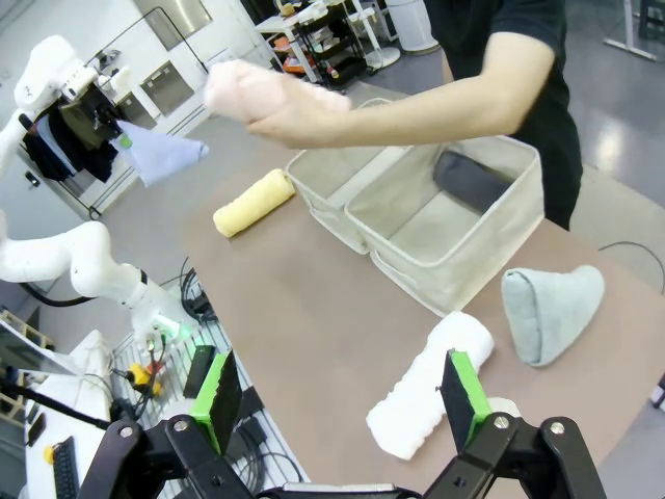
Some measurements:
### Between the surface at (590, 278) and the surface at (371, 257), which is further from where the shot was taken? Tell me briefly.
The surface at (371, 257) is the farther one.

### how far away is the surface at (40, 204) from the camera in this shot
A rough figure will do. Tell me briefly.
Somewhere near 3.21 m.

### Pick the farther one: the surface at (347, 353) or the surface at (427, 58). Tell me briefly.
I'd go with the surface at (427, 58).

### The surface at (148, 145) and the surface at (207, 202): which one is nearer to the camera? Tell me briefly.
That's the surface at (148, 145).

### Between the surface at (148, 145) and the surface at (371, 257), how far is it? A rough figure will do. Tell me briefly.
Roughly 0.56 m.

